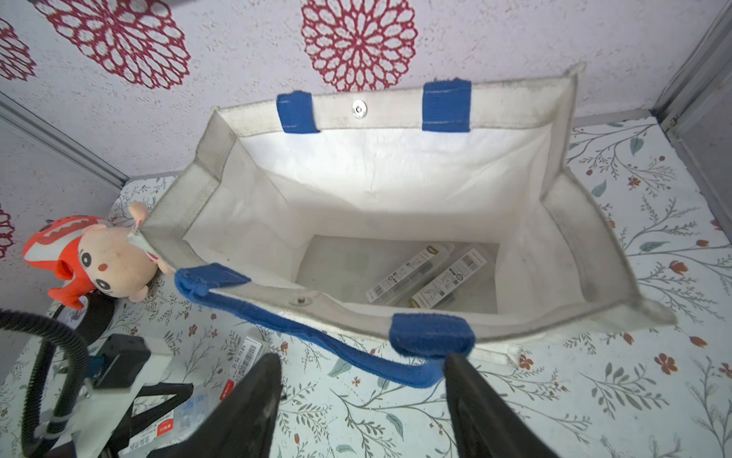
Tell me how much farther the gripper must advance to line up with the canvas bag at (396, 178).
18.4 cm or so.

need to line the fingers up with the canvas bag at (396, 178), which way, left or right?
I'm going with right.

